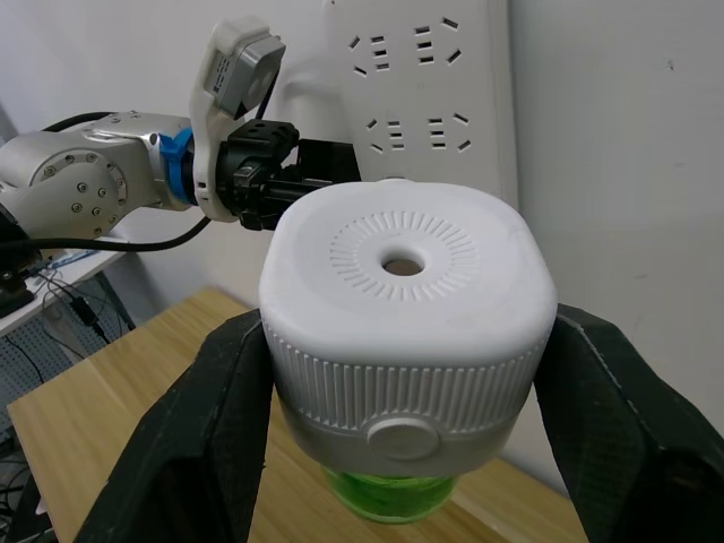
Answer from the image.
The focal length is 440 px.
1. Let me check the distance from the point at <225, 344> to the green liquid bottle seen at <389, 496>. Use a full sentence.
The green liquid bottle seen at <389, 496> lies at a distance from the point at <225, 344> of about 4.6 cm.
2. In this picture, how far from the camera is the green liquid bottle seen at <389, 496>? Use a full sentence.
The picture puts the green liquid bottle seen at <389, 496> at a depth of 9.1 cm.
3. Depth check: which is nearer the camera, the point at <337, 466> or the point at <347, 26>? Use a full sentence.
Of the point at <337, 466> and the point at <347, 26>, the lower depth value goes to the point at <337, 466>.
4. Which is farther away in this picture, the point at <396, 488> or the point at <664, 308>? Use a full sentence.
Comparing the point at <664, 308> and the point at <396, 488>, the more distant object is the point at <664, 308>.
